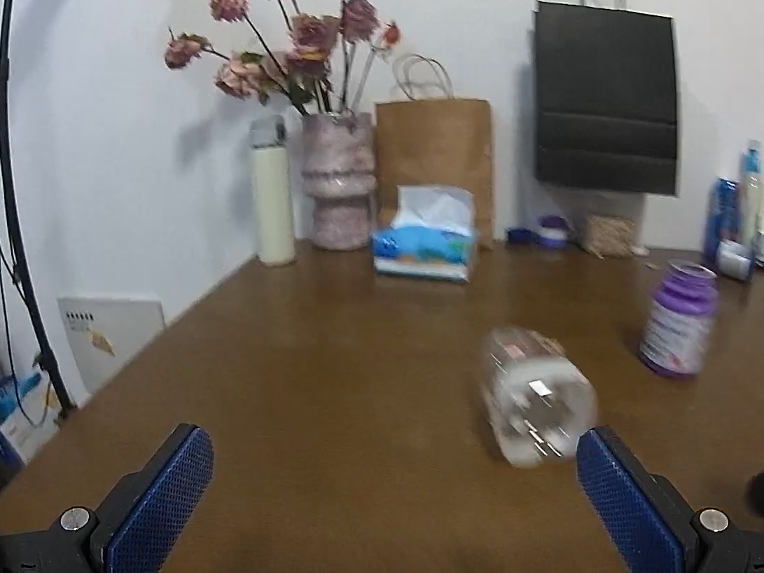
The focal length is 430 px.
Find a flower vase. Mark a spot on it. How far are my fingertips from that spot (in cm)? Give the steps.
Where the fingertips would meet: pixel (392, 414), depth ≈ 13.1 cm
Flower vase: pixel (339, 167), depth ≈ 68.9 cm
Ahead = object depth − fingertip depth = 68.9 − 13.1 = 55.8 cm
Right of the fingertips ≈ -8.8 cm
Down from the fingertips ≈ -25.7 cm
Straight-line distance = √(ahead² + right² + down²) = √(55.8² + (-8.8)² + (-25.7)²) = 62.1 cm
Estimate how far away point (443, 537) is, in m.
0.213
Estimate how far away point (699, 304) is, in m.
0.317
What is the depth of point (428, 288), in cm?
57.0
